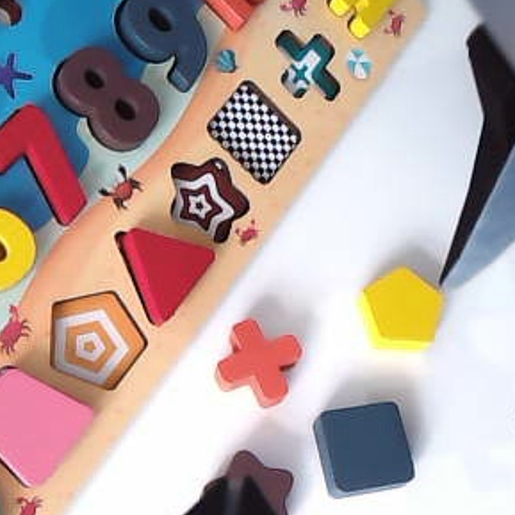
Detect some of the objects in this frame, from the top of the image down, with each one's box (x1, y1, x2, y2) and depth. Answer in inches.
brown star block: [171, 159, 249, 242], 13.7 in
red triangle block: [118, 228, 216, 324], 12.9 in
yellow pentagon block: [360, 267, 444, 349], 14.3 in
red cross block: [216, 319, 303, 406], 13.4 in
dark blue square block: [314, 401, 413, 497], 13.3 in

